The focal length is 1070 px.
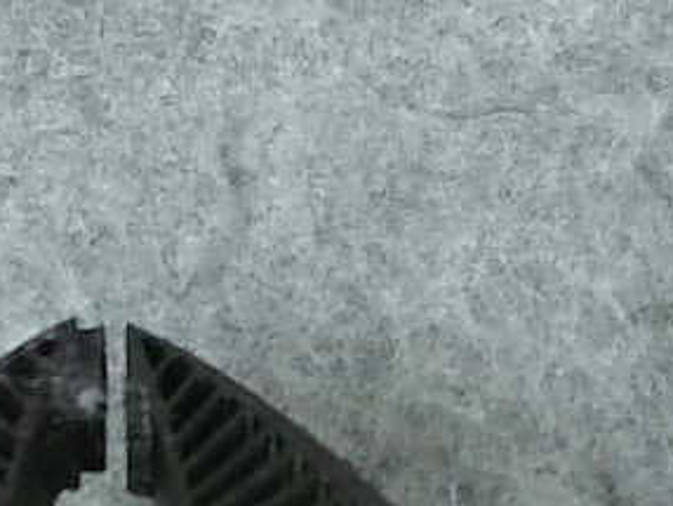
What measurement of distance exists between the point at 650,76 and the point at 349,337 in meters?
0.064

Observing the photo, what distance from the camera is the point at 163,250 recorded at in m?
0.152

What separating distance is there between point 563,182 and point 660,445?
1.61 inches

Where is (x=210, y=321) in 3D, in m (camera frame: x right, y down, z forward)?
(-0.018, 0.010, 0.152)

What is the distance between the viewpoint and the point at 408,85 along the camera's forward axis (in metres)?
0.164

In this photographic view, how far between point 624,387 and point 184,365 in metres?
0.073

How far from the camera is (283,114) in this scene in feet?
0.521

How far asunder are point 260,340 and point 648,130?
70 mm

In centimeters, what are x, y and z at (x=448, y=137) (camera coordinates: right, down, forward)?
(1.7, -1.8, 16.5)

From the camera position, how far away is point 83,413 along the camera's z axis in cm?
11.6

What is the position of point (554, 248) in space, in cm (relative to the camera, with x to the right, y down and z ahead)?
(3.2, -0.1, 16.7)

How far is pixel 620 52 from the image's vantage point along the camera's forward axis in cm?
17.4

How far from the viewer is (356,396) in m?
0.156

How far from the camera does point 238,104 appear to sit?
0.157 m

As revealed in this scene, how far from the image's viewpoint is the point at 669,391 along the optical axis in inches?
6.61

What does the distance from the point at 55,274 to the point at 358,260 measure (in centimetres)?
4.4

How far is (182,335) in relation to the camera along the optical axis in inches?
5.93
